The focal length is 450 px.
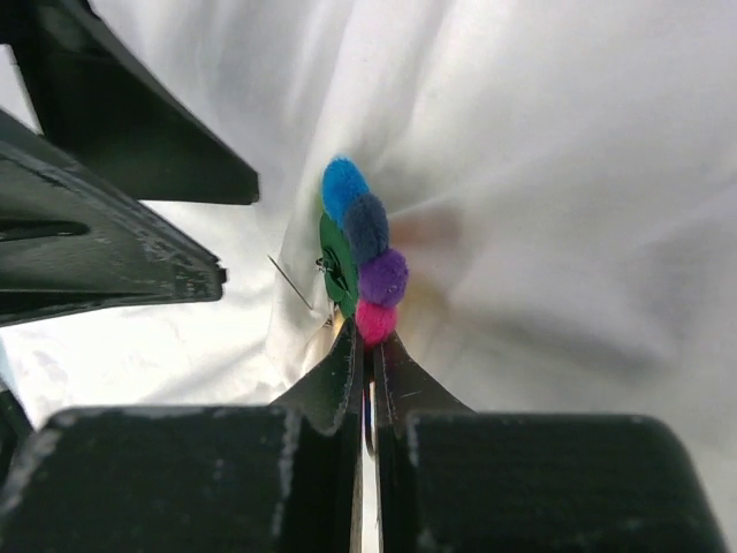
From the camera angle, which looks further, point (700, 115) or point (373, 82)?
point (373, 82)

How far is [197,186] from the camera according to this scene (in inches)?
6.70

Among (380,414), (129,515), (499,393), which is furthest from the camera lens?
(499,393)

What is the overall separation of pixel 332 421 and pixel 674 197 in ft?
0.350

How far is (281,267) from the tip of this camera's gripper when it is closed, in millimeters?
58

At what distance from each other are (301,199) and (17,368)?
260 mm

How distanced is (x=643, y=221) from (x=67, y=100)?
185 millimetres

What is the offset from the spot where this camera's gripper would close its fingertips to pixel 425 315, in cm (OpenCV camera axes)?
(1.9, -0.5, 0.4)

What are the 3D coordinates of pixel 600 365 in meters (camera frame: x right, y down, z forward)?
(0.063, 0.024, 0.124)

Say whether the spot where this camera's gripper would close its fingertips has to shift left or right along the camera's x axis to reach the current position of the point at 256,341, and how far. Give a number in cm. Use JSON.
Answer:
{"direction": "left", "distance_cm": 5.0}

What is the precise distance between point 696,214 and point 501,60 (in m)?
0.074

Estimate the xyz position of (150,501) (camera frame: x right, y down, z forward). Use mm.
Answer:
(-15, 15, 31)

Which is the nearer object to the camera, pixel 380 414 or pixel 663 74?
pixel 380 414

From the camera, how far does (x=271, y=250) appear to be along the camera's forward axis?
19.3 centimetres

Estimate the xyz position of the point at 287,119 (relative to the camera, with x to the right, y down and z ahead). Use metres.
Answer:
(-0.037, -0.068, 0.191)

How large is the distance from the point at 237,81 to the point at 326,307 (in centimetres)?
11.8

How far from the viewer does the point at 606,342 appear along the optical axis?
12.4 cm

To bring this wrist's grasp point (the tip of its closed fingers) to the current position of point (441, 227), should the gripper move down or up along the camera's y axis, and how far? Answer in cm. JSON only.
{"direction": "up", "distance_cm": 3.4}

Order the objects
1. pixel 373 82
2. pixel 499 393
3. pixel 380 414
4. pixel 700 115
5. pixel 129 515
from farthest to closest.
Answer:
1. pixel 373 82
2. pixel 499 393
3. pixel 700 115
4. pixel 380 414
5. pixel 129 515

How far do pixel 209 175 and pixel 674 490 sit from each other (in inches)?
6.67

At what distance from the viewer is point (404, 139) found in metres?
0.160

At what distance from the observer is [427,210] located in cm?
15.5

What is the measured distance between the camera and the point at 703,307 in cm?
11.3

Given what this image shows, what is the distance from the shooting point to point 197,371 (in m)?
0.217

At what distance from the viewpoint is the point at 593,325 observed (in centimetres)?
12.6

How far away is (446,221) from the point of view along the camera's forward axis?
0.151 m

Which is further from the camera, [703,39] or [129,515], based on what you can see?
[703,39]
